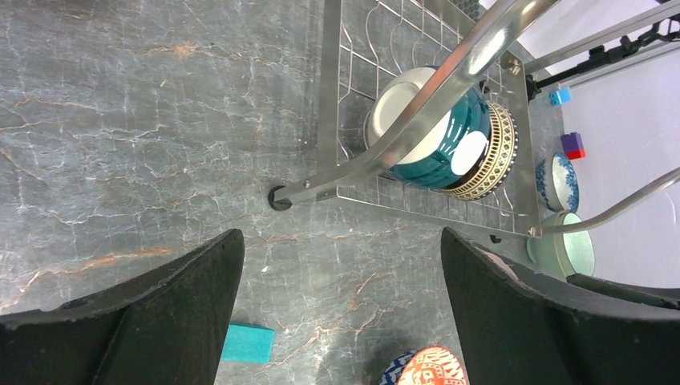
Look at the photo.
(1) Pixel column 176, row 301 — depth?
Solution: About 8.9 centimetres
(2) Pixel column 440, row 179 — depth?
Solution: About 30.5 centimetres
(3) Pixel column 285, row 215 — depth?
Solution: About 32.5 centimetres
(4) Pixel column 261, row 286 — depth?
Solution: About 29.9 centimetres
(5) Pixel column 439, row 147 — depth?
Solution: About 28.3 centimetres
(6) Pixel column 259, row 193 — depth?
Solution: About 31.3 centimetres
